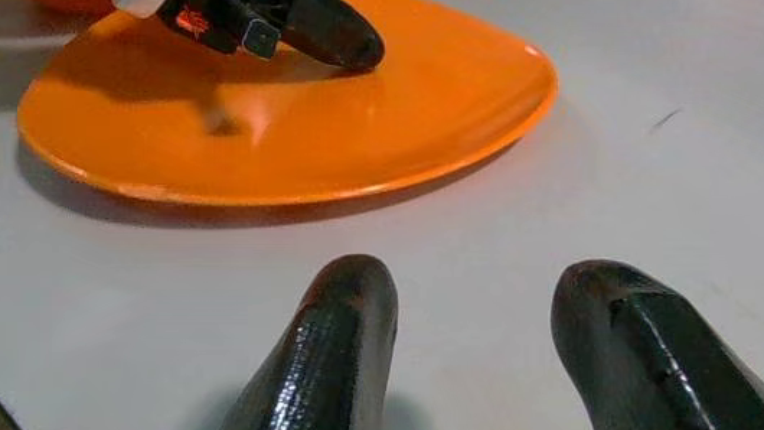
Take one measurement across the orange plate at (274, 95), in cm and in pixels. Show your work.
True span: about 22.5 cm
Edge pixels: (29, 145), (529, 45)
Apparent span = sqrt((529 - 29)^2 + (145 - 45)^2) = 510 px
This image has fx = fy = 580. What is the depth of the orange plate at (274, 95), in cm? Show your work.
Distance = focal length * true span / apparent span = 580 * 22.5 / 510 = 25.6 cm
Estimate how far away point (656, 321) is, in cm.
7.2
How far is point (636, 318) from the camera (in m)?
0.074
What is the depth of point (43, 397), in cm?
14.6
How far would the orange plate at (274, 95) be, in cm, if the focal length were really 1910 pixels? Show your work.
Distance = focal length * true span / apparent span = 1910 * 22.5 / 510 = 84.3 cm
